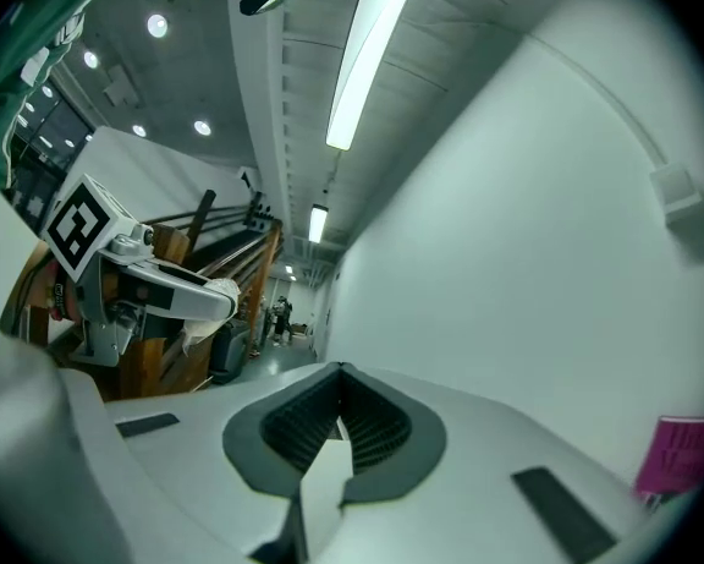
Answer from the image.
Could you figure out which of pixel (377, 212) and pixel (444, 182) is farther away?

pixel (377, 212)

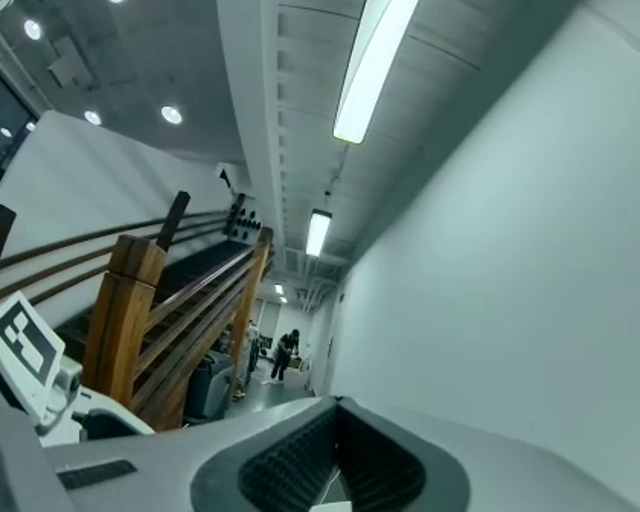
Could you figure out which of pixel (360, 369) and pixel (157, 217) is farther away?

pixel (157, 217)

